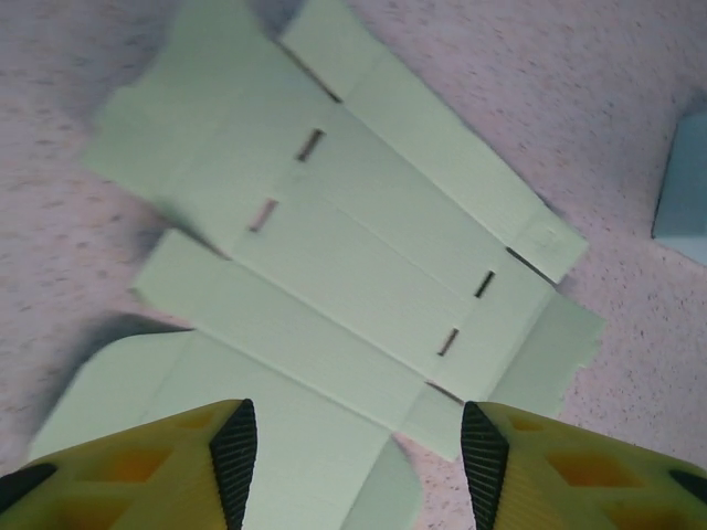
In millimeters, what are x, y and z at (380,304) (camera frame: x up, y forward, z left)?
(-24, 262, -16)

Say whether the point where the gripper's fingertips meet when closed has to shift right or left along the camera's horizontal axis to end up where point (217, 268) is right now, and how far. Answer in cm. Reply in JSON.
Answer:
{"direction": "left", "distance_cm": 7.2}

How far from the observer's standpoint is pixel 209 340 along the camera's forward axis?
0.222m

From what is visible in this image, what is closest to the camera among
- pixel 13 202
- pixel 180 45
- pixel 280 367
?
pixel 13 202

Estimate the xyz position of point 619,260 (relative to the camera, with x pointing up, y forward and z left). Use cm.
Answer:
(0.4, 34.7, -21.6)

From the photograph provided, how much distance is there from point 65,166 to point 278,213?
3.92 inches

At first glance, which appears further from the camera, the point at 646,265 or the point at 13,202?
the point at 646,265

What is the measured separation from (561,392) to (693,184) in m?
0.195

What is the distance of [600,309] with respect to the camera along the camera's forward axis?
0.343 meters

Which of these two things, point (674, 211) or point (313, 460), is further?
point (674, 211)

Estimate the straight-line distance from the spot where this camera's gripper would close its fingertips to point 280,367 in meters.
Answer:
0.154

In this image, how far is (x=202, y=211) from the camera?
0.710 feet

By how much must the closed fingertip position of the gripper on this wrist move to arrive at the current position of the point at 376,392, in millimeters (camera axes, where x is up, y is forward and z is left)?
(-45, 172, -13)

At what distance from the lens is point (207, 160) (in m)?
0.215

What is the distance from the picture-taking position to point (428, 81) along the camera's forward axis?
26.2 cm

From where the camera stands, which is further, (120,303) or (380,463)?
(380,463)

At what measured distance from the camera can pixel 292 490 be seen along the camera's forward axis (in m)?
0.247

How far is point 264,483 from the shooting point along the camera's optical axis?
240 millimetres

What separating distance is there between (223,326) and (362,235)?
9.3cm

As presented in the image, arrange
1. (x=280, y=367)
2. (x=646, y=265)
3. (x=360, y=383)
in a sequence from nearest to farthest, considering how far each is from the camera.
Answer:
(x=280, y=367) → (x=360, y=383) → (x=646, y=265)

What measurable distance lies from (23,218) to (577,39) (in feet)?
1.183

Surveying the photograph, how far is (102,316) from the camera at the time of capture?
0.202 meters

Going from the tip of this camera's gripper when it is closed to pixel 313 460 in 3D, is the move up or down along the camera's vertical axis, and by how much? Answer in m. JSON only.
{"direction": "down", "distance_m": 0.081}

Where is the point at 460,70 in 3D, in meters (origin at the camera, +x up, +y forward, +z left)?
(0.123, 0.271, -0.068)

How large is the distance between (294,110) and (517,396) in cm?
24.9

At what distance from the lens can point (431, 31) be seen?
26.0 cm

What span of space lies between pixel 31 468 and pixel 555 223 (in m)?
0.323
